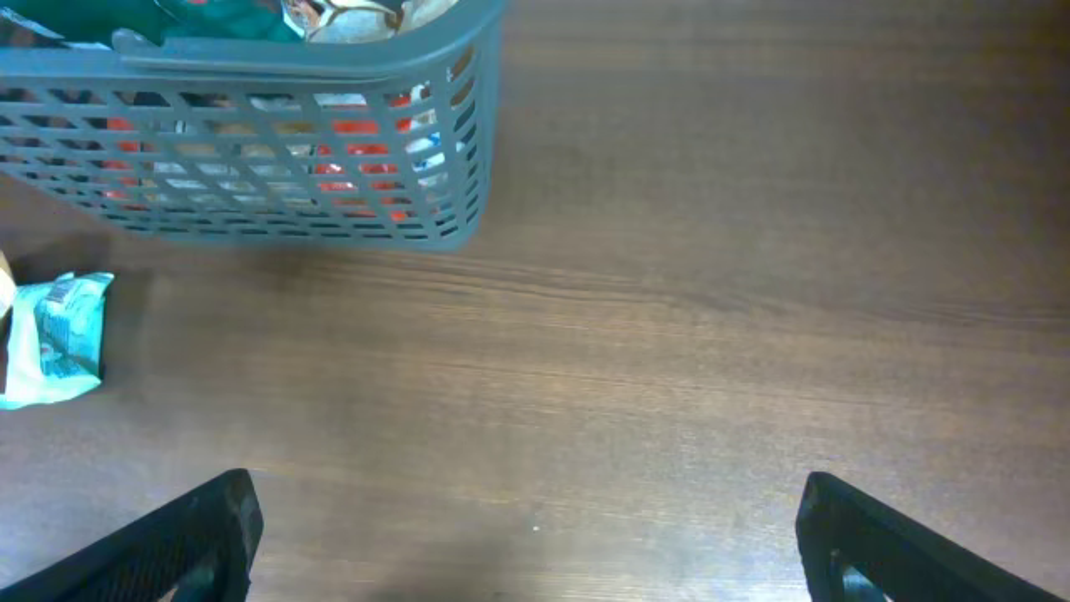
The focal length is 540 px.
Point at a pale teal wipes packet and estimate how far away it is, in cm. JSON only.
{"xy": [57, 308], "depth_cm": 46.2}
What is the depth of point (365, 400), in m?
0.464
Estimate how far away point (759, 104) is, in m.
0.562
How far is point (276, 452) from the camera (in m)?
0.451
